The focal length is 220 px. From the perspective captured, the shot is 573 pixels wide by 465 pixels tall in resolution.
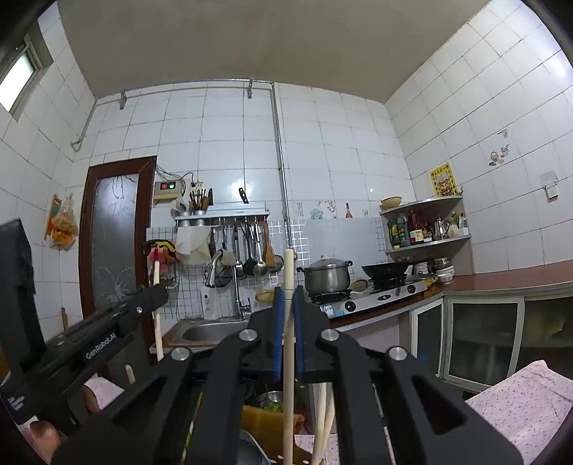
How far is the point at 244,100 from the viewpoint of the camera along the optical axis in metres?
1.601

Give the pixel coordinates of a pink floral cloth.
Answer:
(526, 404)

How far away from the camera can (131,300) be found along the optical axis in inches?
5.06

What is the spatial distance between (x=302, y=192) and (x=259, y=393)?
1334mm

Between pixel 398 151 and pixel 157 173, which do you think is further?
pixel 398 151

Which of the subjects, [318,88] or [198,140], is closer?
[198,140]

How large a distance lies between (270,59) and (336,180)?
121.0 cm

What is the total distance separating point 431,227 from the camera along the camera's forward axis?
4.901 feet

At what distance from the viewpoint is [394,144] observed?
1968mm

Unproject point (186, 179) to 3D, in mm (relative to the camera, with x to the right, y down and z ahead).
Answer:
(-677, -372, 1338)

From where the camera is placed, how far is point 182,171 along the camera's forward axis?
4.470ft

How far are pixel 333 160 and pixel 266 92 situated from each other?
0.878 m

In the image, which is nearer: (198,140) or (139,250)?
(139,250)

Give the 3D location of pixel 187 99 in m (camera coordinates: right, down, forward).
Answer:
(-0.848, -1.145, 1.467)

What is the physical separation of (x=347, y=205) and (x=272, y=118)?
3.074ft

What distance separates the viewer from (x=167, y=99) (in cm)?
142.5

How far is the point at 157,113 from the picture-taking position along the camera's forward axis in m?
1.381

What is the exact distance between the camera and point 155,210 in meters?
1.272
